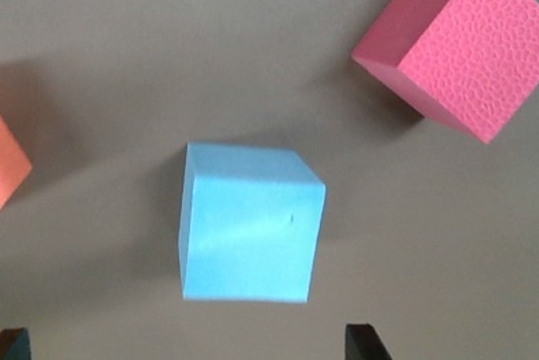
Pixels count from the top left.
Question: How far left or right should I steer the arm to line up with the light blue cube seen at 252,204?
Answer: right 1.0 inches

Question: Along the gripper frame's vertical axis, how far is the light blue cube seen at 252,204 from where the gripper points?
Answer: up 0.9 inches

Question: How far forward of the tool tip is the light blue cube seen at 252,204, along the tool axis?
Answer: approx. 3.2 inches

